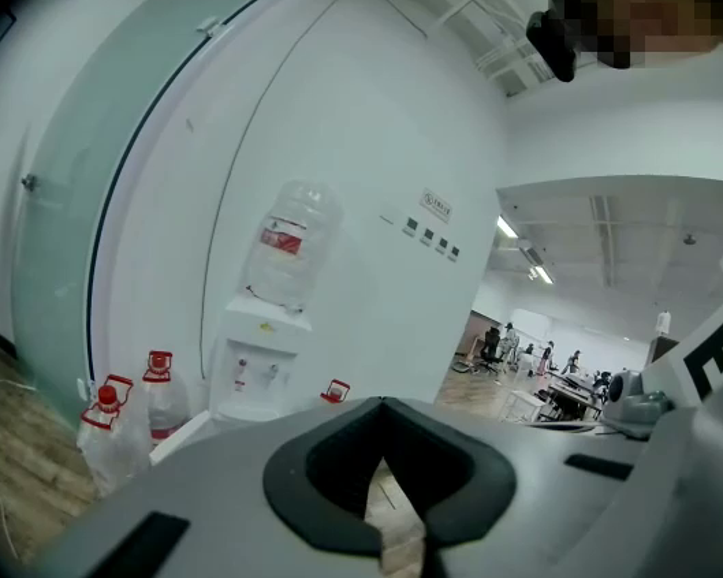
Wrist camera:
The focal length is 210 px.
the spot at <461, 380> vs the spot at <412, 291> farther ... spot at <461, 380>
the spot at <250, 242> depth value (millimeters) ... 813
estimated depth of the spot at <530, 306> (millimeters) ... 4621
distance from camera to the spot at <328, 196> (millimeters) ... 702
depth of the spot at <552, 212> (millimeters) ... 2319
